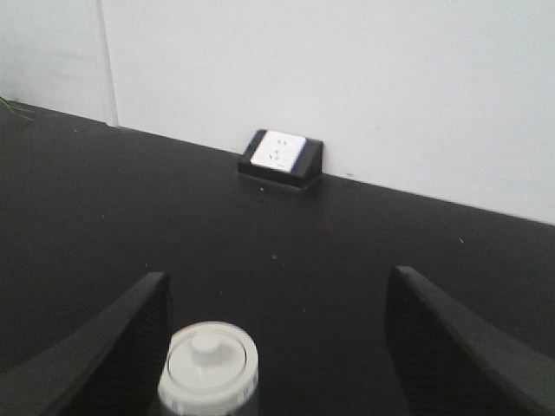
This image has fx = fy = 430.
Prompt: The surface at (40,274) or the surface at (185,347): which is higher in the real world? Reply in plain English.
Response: The surface at (185,347) is higher.

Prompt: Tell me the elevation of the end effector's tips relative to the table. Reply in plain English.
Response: The tips are 27.6 cm up.

